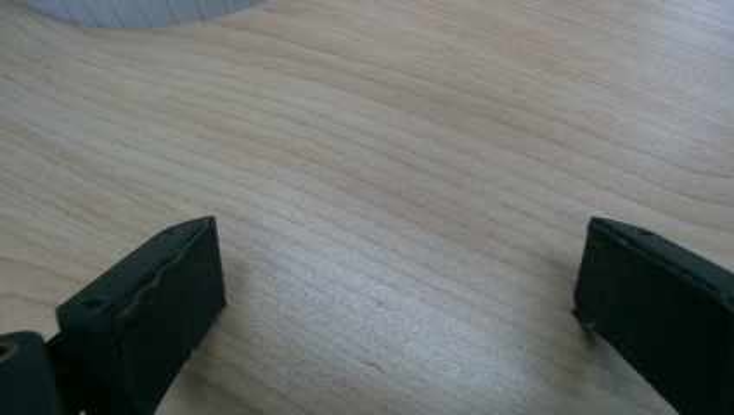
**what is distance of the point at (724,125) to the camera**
around 119 mm

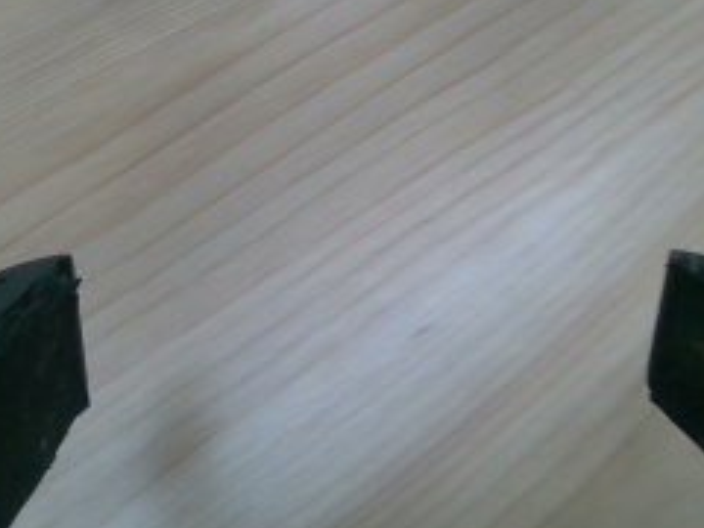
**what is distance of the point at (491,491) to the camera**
around 119 mm

